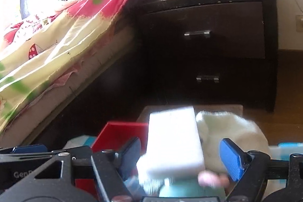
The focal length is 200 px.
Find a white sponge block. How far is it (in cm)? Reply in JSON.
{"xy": [174, 145], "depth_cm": 20.3}
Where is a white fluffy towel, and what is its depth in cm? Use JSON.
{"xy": [234, 133], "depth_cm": 26.7}
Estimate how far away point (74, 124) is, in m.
0.52
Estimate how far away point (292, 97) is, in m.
0.79
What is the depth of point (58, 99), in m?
0.47
